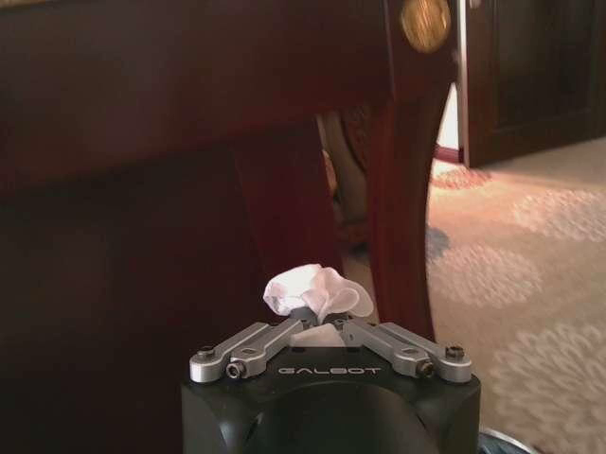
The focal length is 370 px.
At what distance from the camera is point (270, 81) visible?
0.286 metres

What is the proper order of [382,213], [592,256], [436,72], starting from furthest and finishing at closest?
1. [592,256]
2. [382,213]
3. [436,72]

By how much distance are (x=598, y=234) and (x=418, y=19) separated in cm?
130.9

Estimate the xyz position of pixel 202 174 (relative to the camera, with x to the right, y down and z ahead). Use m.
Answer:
(-0.185, -0.108, 0.718)

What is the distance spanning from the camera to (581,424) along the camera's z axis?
70.3 centimetres

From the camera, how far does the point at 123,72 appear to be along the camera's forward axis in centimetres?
24.6

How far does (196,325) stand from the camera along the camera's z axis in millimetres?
831

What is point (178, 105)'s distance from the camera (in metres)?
0.271

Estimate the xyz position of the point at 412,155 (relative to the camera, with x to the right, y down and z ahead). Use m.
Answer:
(0.124, -0.081, 0.400)

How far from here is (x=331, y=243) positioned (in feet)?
2.883

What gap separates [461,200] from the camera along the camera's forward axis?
166.7 centimetres

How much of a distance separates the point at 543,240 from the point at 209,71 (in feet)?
4.441

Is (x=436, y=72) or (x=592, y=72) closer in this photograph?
(x=436, y=72)

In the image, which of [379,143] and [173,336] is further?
[173,336]

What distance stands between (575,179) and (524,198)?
0.938ft

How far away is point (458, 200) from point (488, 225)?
266 mm

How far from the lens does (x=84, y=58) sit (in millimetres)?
235

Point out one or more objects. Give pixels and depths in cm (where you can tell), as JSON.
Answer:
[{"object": "crumpled white tissue", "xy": [316, 290]}, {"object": "table leg", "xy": [403, 189], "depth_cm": 43.0}]
